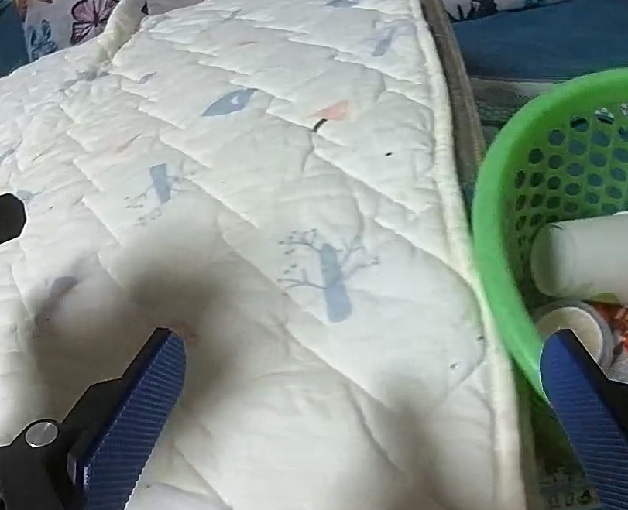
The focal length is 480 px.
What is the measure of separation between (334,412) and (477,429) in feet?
0.190

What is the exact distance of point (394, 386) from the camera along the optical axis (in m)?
0.189

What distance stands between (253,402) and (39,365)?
0.146 metres

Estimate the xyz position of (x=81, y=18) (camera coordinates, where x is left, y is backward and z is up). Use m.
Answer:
(0.697, -1.147, 0.659)

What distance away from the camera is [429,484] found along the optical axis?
0.160 m

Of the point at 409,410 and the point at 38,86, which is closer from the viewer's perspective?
the point at 409,410

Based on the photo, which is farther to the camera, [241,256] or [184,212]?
[184,212]

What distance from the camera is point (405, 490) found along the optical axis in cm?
16.1

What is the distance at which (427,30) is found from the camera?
14.16 inches

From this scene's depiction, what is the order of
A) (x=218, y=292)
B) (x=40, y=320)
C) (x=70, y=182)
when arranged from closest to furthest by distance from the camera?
(x=218, y=292), (x=40, y=320), (x=70, y=182)

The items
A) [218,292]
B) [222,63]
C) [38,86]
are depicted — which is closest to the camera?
[218,292]

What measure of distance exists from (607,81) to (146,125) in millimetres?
363

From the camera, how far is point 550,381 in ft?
0.337

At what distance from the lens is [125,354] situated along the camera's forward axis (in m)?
0.237

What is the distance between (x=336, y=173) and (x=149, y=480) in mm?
196

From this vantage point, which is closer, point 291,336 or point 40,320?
point 291,336

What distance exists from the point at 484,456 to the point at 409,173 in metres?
0.160

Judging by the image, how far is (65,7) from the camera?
1.128m

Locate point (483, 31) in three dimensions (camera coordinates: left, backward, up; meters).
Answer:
(-0.378, -0.945, 0.502)

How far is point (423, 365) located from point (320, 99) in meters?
0.219

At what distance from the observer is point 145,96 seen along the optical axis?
1.405 ft

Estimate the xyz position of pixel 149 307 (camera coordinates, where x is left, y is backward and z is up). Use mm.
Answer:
(91, -254, -30)

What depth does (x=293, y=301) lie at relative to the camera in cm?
23.0
